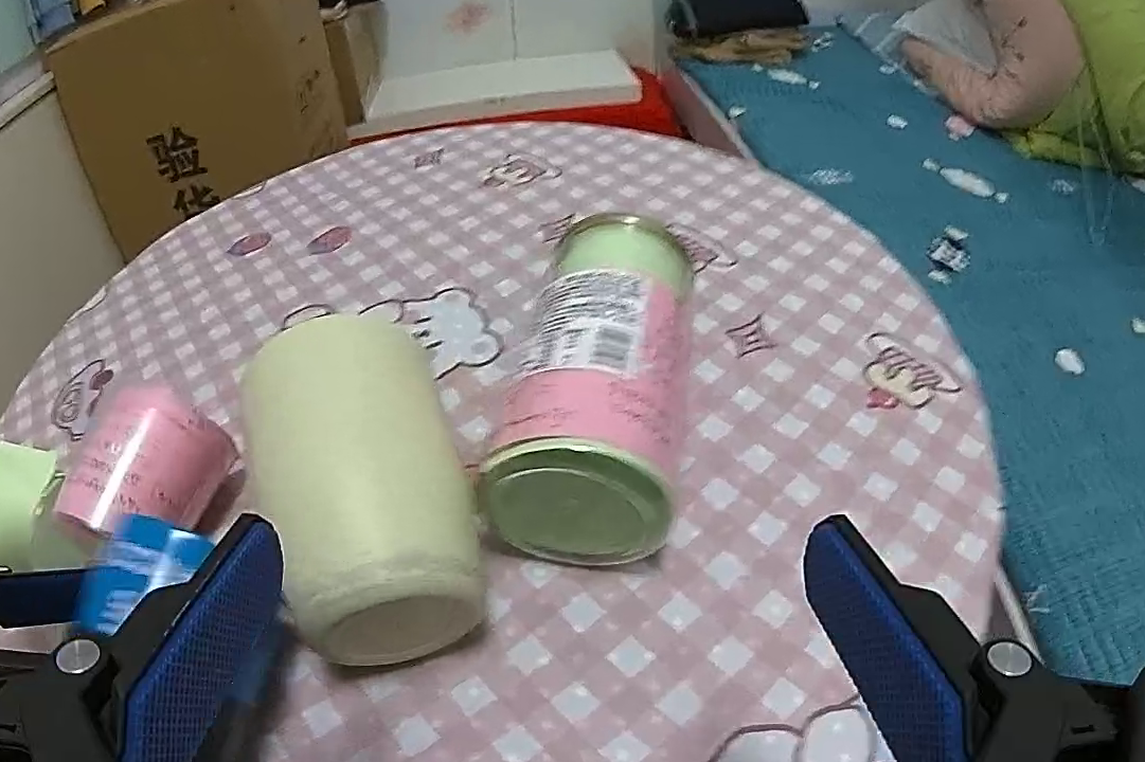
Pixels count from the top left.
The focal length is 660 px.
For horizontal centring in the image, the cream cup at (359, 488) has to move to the right.
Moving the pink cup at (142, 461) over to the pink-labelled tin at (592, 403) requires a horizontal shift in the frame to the right.
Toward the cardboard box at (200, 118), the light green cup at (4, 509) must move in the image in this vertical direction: up.
